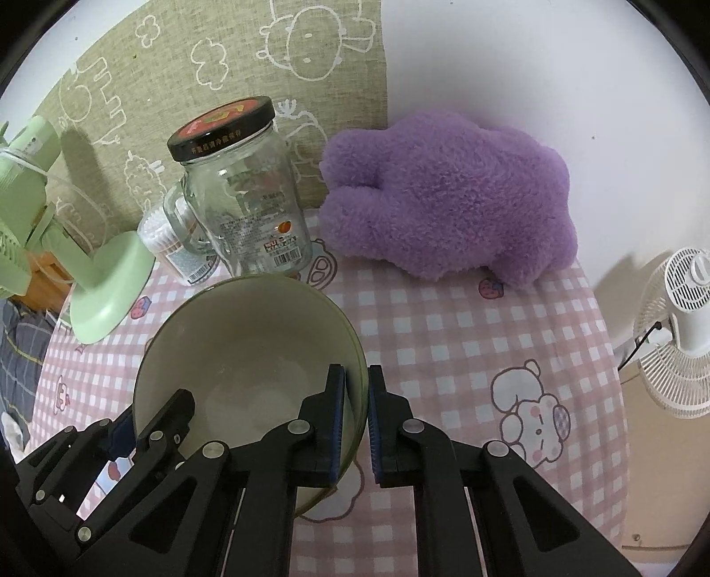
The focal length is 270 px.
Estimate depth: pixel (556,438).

13.6 cm

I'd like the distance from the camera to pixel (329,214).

20.1 cm

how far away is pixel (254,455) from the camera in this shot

6.9 cm

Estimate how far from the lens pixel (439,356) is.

18.1 cm

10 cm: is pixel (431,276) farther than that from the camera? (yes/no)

yes

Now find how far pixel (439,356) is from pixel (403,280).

6.8 cm

